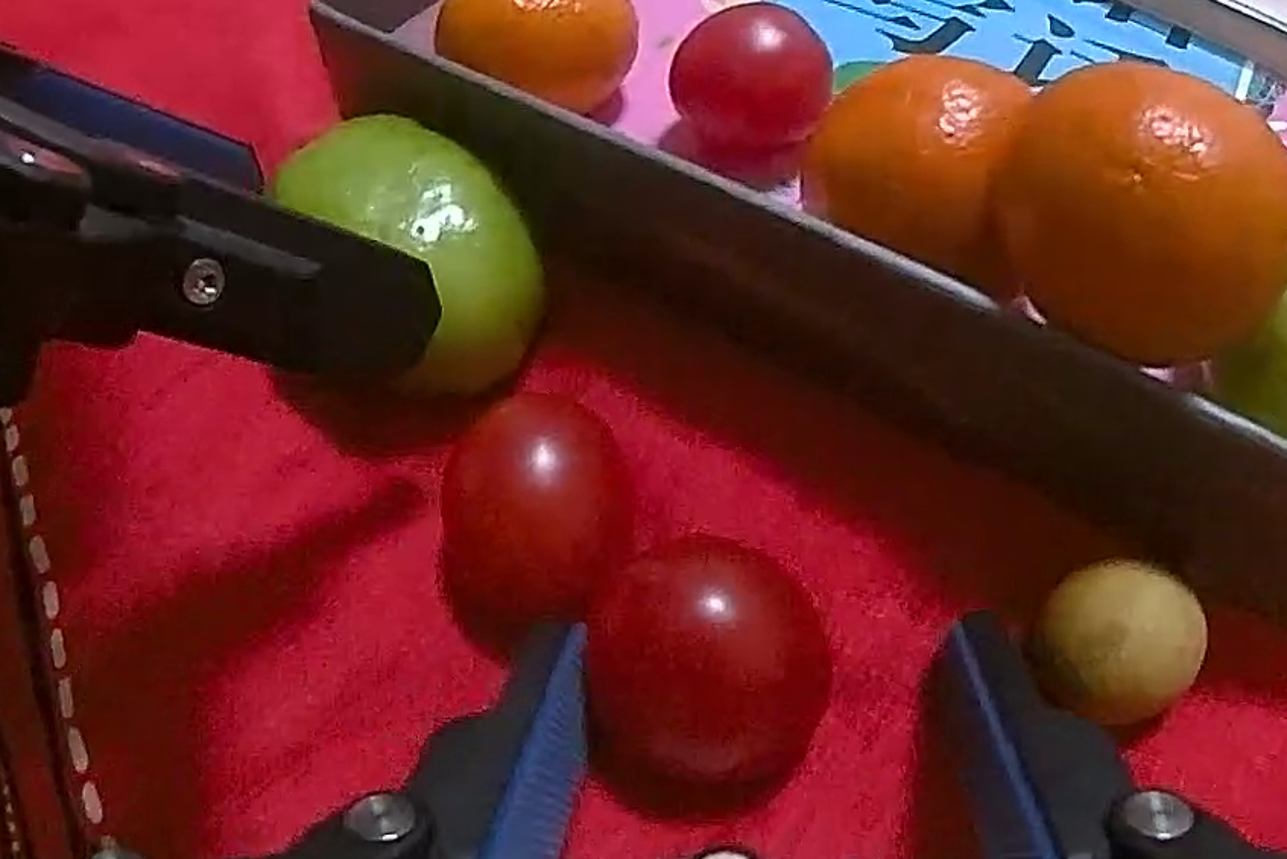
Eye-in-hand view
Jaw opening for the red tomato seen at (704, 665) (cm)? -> approx. 3.0 cm
